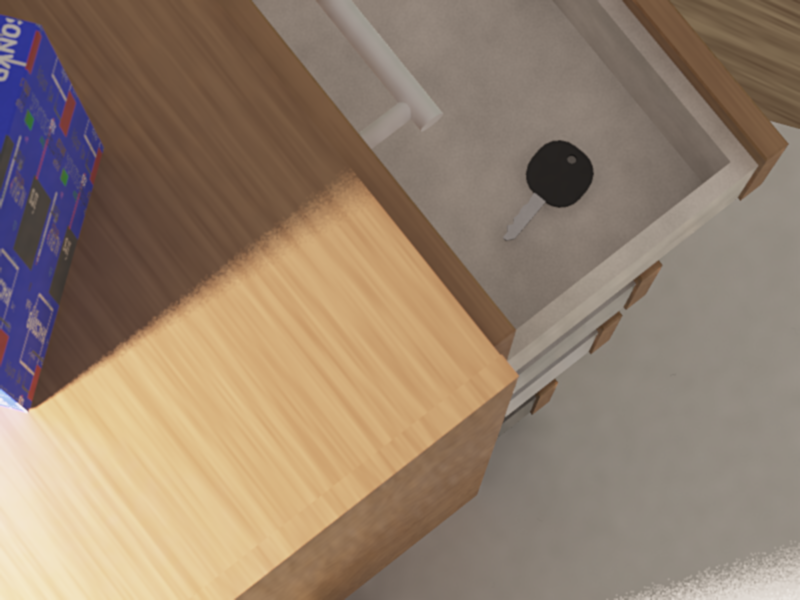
Between pixel (459,500) and pixel (255,187), what's the distance?
a) 420 mm b) 735 mm c) 1287 mm
a
Guess how far the key at pixel (553,181) is from the lens.
a) 5551 mm b) 1867 mm c) 1083 mm d) 3219 mm
c
Estimate how far pixel (567,360) lies from the key at pixel (553,181) in the physical scene.
a) 347 mm b) 159 mm c) 759 mm
b
